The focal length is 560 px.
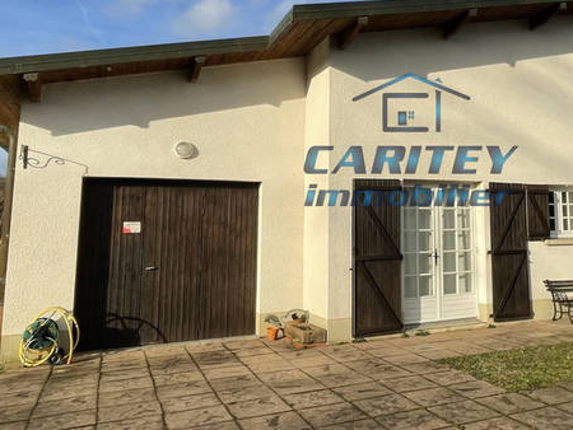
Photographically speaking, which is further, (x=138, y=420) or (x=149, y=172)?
(x=149, y=172)

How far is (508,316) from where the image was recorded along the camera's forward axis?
7.92m

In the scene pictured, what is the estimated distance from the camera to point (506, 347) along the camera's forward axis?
6372 mm

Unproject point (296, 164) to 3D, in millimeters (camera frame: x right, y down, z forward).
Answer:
(200, -739, 7978)

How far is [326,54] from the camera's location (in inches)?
289

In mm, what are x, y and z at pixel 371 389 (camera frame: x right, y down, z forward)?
(802, 1533, 5102)

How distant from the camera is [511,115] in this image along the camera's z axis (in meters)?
8.05

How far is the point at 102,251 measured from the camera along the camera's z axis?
295 inches

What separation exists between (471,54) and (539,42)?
1.43 m

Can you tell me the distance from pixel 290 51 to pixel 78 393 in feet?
15.6

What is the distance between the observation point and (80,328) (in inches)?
292

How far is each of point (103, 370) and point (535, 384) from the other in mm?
4364

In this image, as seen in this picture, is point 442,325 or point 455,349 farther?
point 442,325

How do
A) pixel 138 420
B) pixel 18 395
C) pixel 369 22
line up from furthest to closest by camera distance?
pixel 369 22, pixel 18 395, pixel 138 420

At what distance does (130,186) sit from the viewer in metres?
7.56

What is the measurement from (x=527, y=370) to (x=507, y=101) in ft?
14.5

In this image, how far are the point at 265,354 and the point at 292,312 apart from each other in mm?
1032

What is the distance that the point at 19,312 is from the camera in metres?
7.08

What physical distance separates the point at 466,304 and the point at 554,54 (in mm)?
4391

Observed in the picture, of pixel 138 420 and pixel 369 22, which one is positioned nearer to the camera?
pixel 138 420

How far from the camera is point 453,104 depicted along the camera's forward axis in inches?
305

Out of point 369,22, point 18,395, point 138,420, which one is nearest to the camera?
point 138,420

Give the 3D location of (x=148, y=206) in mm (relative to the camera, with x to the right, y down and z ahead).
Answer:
(-1624, -158, 7603)
